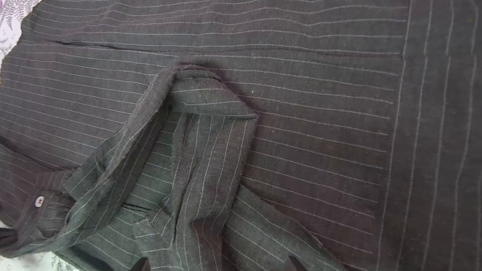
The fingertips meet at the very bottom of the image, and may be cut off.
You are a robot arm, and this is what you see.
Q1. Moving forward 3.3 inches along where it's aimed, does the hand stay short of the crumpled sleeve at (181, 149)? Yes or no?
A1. Yes

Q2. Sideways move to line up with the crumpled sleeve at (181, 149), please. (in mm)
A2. left by 35

